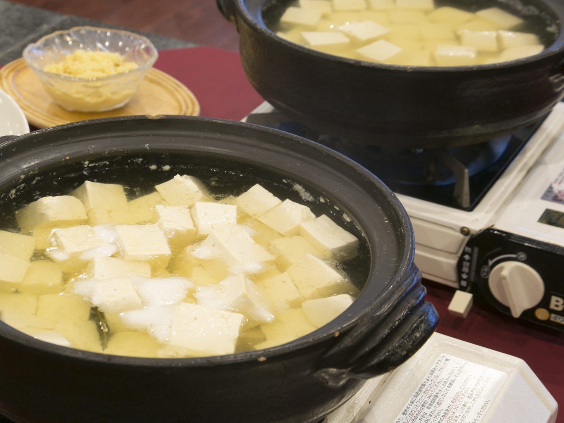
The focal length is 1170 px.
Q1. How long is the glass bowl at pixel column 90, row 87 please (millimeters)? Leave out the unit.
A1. 102

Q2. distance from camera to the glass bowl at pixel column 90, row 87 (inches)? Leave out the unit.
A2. 37.2

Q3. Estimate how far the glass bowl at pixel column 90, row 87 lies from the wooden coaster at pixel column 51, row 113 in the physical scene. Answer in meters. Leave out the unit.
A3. 0.046

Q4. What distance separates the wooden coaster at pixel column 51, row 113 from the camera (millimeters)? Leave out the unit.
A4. 968

